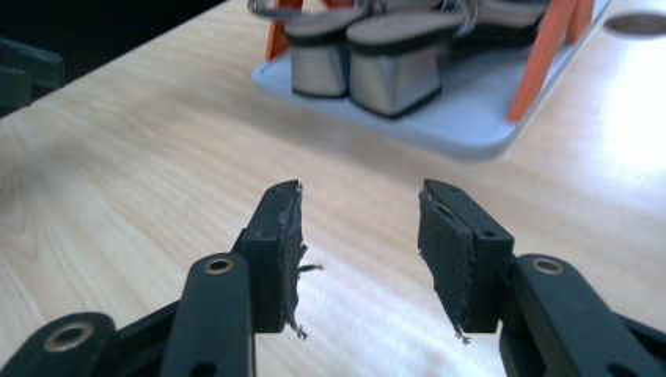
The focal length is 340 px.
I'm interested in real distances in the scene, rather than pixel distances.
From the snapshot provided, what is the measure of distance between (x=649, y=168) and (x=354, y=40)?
0.583 ft

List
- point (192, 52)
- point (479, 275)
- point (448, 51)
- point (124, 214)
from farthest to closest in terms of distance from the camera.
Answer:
point (192, 52)
point (448, 51)
point (124, 214)
point (479, 275)

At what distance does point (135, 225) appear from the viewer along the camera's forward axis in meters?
0.23

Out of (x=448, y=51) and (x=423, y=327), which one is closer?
(x=423, y=327)

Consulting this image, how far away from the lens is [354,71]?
23.5 cm

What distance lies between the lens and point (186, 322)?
55mm

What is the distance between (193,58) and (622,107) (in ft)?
1.38

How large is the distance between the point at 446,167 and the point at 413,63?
0.07m

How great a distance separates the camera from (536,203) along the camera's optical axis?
0.587 ft

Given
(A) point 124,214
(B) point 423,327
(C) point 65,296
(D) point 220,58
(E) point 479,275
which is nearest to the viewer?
(E) point 479,275

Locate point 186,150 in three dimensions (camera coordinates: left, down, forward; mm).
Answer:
(120, -31, 280)

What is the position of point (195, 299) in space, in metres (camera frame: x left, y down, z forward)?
(0.024, 0.020, 0.060)

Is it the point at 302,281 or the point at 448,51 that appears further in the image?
the point at 448,51

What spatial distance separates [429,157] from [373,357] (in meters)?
0.12

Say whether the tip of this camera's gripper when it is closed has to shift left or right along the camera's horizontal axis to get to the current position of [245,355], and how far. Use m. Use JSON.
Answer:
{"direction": "left", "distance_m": 0.021}

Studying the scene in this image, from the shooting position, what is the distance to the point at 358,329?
0.15m

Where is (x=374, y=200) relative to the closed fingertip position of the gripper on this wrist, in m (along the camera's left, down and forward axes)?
(-0.016, 0.001, 0.090)

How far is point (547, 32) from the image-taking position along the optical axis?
0.622ft

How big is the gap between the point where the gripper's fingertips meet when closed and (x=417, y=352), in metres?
0.07

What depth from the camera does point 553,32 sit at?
0.626 ft

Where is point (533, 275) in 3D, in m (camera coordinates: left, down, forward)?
(-0.038, 0.017, 0.065)

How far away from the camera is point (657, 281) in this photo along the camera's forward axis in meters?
0.14

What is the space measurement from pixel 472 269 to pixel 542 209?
129 mm

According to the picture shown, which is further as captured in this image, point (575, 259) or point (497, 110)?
point (497, 110)

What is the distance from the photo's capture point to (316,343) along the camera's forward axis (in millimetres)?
153

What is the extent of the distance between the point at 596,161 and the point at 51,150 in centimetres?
44.2

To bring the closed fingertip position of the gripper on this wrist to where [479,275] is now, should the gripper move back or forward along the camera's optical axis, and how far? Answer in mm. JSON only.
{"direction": "back", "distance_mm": 39}
